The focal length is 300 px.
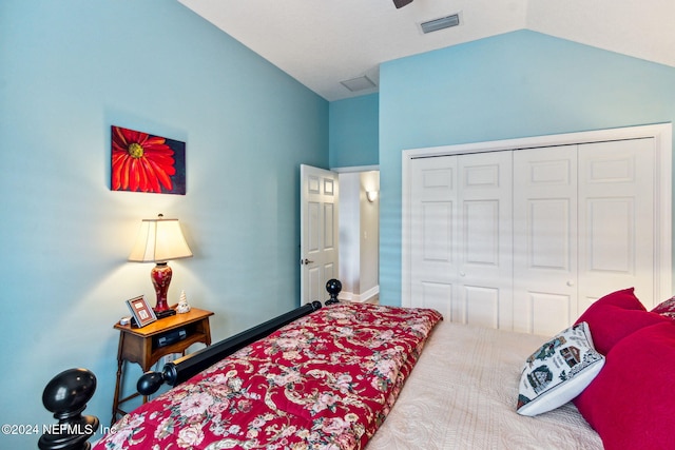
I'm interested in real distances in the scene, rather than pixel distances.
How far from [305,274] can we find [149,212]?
5.97 ft

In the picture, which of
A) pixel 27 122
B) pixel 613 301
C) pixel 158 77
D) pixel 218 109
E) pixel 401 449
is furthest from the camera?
pixel 218 109

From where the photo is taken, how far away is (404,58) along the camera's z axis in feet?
9.75

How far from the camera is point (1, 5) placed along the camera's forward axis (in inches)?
56.2

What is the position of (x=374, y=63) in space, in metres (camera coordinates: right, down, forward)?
(0.38, -1.64, 3.09)

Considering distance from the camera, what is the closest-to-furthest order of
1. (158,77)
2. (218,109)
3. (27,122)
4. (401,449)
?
(401,449), (27,122), (158,77), (218,109)

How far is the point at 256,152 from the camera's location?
116 inches

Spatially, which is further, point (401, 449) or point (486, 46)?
point (486, 46)

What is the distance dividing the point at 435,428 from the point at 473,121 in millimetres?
2518

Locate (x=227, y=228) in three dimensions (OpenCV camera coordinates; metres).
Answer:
(-0.95, 0.03, 2.62)

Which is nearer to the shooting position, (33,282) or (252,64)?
(33,282)

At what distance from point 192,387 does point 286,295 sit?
7.77 feet

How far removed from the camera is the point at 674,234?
2.12 m

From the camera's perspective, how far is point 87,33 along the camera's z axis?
1.72 m

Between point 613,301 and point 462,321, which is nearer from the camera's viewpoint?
point 613,301

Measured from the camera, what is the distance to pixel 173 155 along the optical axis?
7.15 feet

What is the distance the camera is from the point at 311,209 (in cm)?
357

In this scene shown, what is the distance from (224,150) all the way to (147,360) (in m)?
1.67

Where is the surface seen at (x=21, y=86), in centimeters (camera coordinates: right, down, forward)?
(-154, -68, 149)

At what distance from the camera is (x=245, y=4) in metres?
2.24

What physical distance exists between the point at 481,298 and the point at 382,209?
121 centimetres

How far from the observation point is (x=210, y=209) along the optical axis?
2.48m

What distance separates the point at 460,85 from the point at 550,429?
2665mm
